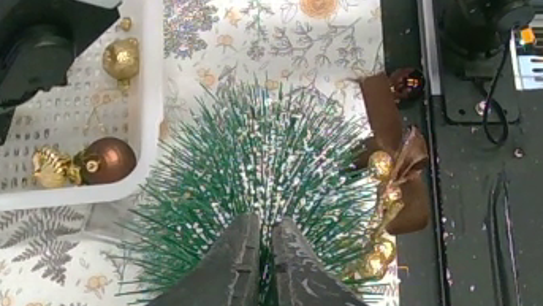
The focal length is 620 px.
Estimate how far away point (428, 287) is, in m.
0.546
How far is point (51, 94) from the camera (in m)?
0.613
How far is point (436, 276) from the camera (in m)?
0.550
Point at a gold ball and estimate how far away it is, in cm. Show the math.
Location: (122, 51)
Endpoints: (121, 40), (121, 80)
Apparent size = 80 - 40 = 40 px
Physical size: about 3.7 cm
Distance from the camera = focal length * physical size / apparent size = 620 * 3.7 / 40 = 57.4 cm
